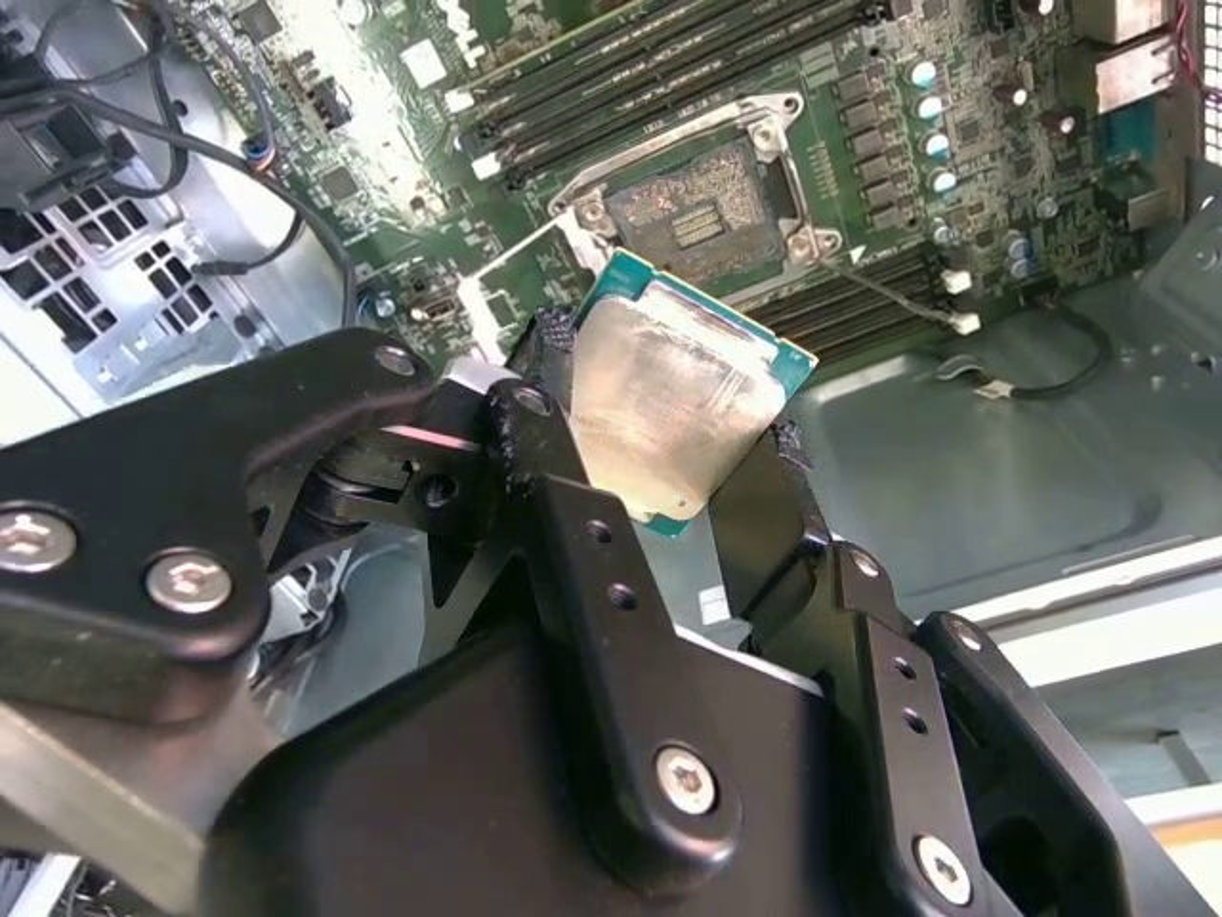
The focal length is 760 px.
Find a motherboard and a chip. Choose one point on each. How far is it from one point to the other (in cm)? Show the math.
Motherboard: at (833, 163), depth ≈ 28.6 cm
Chip: at (264, 29), depth ≈ 26.4 cm
Offset across the image ≈ 21.0 cm
Depth offset = 28.6 − 26.4 = 2.2 cm
Straight-line distance = √(offset across the image² + depth offset²) = √(21.0² + 2.2²) = 21.1 cm
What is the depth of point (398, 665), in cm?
32.0
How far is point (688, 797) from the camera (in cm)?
6.1
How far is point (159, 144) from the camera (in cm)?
29.7
